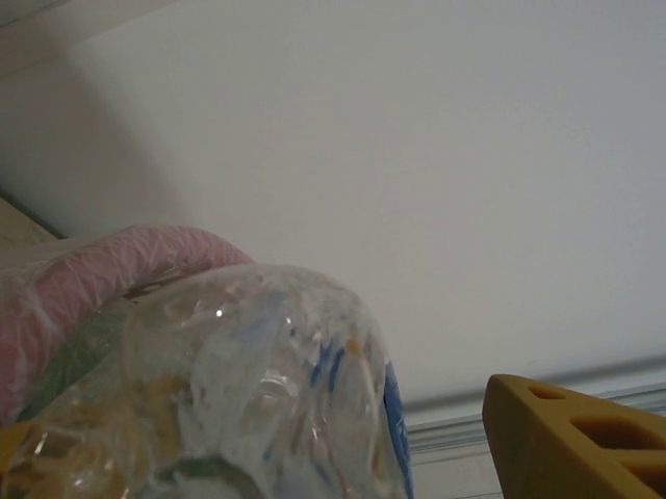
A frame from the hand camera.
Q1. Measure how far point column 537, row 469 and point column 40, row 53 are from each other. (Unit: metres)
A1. About 0.387 m, straight-line.

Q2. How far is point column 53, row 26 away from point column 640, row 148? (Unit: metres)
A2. I'd say 0.537 m.

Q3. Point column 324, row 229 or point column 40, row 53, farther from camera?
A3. Point column 324, row 229 is farther.

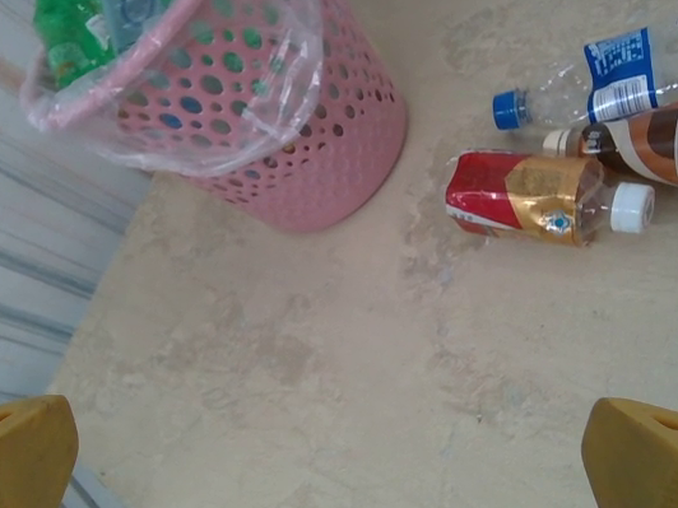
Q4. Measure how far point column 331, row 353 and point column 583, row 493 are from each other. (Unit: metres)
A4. About 0.211 m, straight-line.

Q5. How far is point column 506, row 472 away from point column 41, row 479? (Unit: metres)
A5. I'd say 0.300 m.

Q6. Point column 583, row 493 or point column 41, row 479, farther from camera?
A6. Point column 583, row 493 is farther.

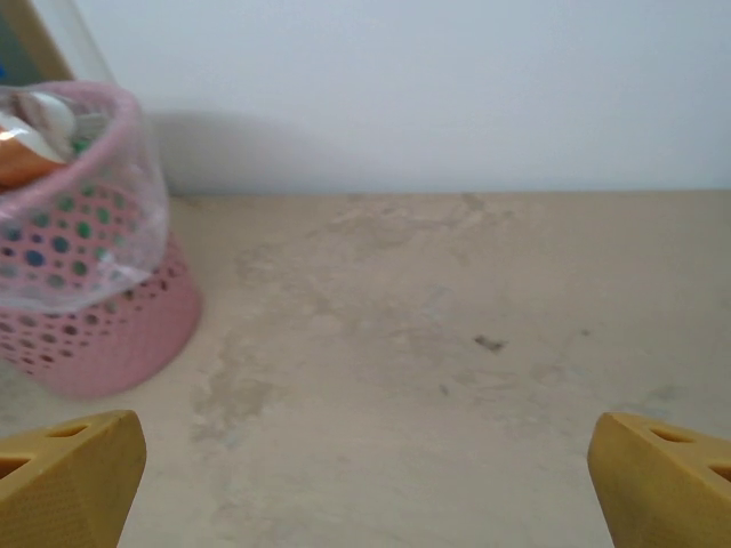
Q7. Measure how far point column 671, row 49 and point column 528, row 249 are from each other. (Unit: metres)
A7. About 0.267 m, straight-line.

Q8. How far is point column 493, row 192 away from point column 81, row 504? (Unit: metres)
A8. I'd say 0.647 m.

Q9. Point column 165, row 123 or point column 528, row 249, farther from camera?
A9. Point column 165, row 123 is farther.

